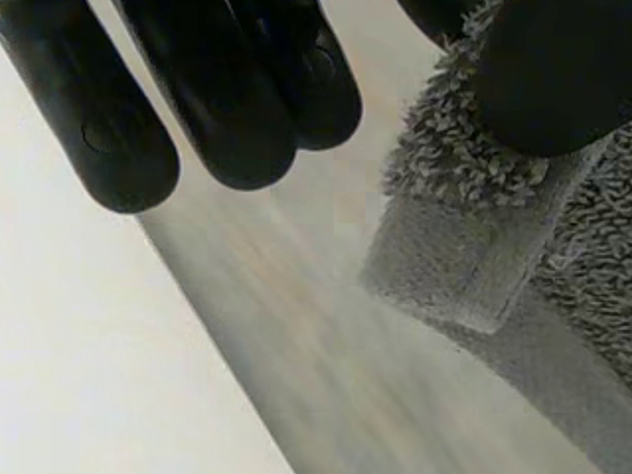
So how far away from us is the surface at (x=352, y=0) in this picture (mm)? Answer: Maybe 612 mm.
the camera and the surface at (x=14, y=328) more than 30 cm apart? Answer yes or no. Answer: Yes.
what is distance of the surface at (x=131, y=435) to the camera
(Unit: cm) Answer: Its depth is about 53.0 cm.
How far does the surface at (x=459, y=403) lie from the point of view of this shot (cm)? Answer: 55.8 cm.
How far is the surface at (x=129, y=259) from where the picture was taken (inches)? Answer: The depth is 24.4 in.
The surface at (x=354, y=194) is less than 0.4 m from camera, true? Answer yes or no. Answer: No.
